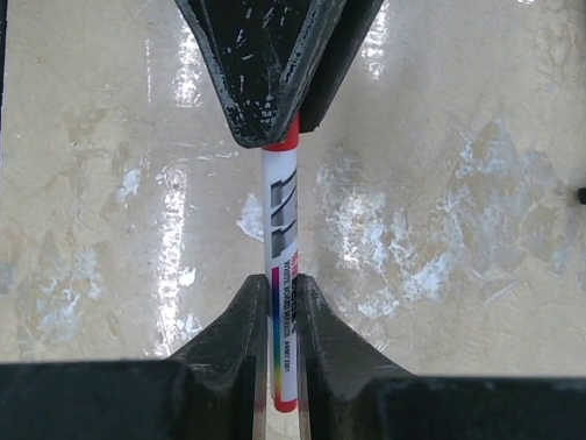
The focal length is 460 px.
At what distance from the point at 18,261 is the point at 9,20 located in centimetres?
12.9

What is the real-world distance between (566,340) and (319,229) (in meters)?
0.150

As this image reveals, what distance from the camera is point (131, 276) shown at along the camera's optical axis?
0.246 metres

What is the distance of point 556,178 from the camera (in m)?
0.248

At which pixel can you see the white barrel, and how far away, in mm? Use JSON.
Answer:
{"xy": [280, 225], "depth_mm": 134}

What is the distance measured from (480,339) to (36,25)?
0.962ft

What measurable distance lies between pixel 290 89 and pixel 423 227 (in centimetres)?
16.5

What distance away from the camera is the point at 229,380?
0.067 meters

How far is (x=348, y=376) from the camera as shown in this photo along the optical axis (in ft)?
0.243

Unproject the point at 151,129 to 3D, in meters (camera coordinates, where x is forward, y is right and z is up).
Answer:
(0.244, -0.076, 0.048)

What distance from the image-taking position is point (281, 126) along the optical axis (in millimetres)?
109

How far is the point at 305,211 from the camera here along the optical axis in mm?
246

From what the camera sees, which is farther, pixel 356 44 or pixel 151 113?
pixel 151 113

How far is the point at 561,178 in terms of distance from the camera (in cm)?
24.8

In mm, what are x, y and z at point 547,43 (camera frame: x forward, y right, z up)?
(245, 136, 94)

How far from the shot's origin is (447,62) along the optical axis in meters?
0.245
